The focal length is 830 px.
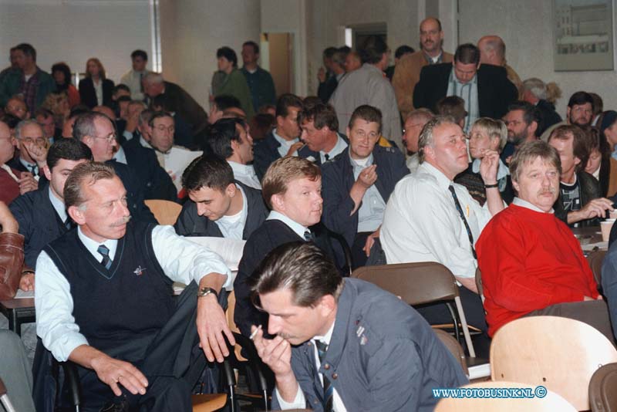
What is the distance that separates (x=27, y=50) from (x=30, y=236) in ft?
22.6

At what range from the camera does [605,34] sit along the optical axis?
28.0 ft

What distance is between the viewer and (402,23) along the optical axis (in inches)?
463

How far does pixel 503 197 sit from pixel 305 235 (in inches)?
102

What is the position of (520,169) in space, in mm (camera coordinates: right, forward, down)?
(962, 3773, -166)

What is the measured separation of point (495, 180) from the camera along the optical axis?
448 centimetres

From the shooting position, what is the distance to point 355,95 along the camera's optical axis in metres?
8.02

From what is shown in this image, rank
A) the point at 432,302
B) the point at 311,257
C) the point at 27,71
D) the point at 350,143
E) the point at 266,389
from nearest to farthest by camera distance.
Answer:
the point at 311,257 < the point at 266,389 < the point at 432,302 < the point at 350,143 < the point at 27,71

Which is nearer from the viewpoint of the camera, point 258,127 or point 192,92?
point 258,127

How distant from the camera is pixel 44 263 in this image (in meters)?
3.09

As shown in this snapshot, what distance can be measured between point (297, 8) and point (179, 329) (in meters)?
11.7

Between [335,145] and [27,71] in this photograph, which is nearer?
[335,145]

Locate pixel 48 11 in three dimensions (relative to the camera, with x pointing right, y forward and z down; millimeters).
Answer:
(-4325, 13797, -3235)

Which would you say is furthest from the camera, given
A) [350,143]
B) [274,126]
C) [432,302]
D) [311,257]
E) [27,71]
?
[27,71]

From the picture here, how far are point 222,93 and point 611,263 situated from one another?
327 inches

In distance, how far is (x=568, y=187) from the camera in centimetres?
510

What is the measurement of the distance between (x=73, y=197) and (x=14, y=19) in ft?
38.1

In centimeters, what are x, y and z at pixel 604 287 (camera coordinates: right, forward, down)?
(101, 283, 28)

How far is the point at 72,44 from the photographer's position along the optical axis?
13.9 meters

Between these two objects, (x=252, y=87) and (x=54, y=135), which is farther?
(x=252, y=87)

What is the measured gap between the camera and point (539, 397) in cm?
200

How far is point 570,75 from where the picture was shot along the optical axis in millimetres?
8977

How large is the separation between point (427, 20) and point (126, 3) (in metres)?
7.74
